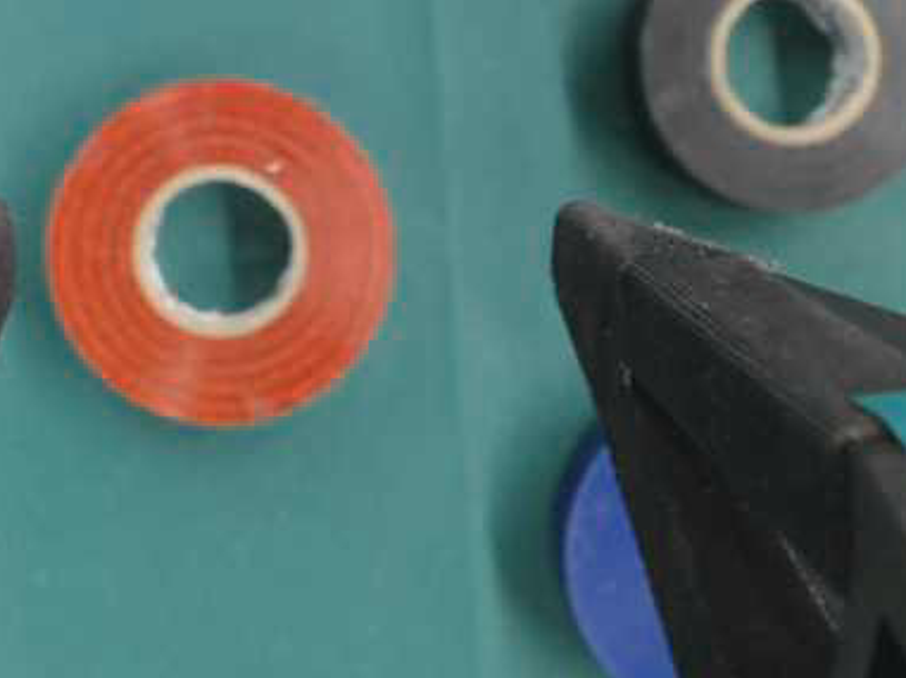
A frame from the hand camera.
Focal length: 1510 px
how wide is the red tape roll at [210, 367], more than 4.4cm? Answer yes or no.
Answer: yes
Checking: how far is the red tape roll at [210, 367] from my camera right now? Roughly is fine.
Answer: approx. 0.33m
